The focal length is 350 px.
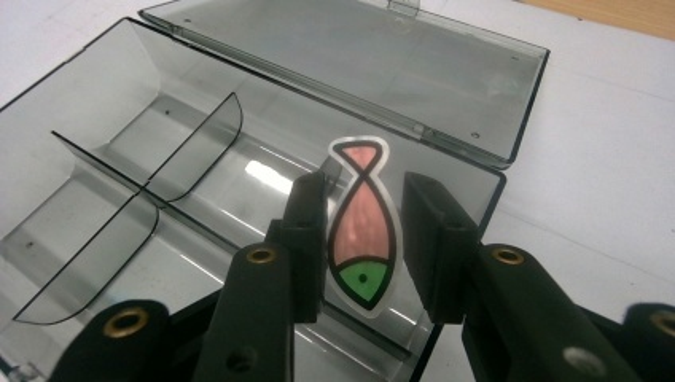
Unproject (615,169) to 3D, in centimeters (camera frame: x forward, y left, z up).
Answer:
(16.2, -13.1, 1.0)

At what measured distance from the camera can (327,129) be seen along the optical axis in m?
0.175

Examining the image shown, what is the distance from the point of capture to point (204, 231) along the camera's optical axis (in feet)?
0.500

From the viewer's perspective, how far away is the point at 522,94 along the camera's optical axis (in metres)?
0.185

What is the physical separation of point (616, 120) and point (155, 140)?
0.239m

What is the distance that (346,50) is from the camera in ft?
0.682

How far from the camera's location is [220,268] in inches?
5.74

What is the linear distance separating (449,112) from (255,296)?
15.3cm

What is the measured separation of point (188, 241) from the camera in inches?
5.98

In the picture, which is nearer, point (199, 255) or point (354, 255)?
point (354, 255)

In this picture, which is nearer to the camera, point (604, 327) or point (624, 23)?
point (604, 327)

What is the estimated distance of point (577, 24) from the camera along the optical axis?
213 millimetres

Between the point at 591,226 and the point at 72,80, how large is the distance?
0.238m

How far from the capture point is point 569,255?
0.470 feet

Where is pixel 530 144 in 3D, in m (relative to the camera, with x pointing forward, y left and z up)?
(0.171, -0.096, 0.023)

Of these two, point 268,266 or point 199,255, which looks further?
point 199,255

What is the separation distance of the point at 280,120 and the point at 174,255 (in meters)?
0.082

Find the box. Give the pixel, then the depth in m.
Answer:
[120, 78], 0.173 m
